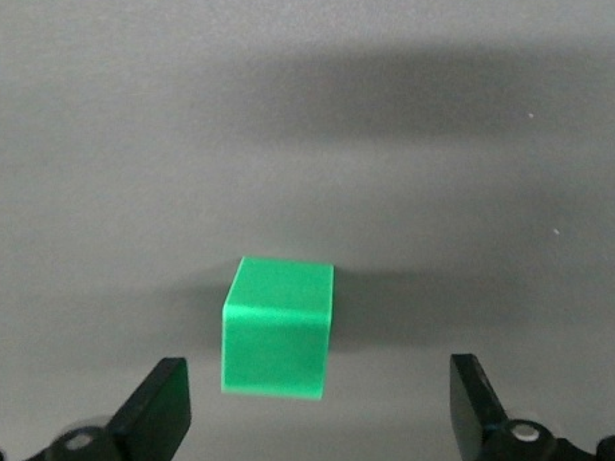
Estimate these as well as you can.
The width of the small bright green cube is three centimetres.
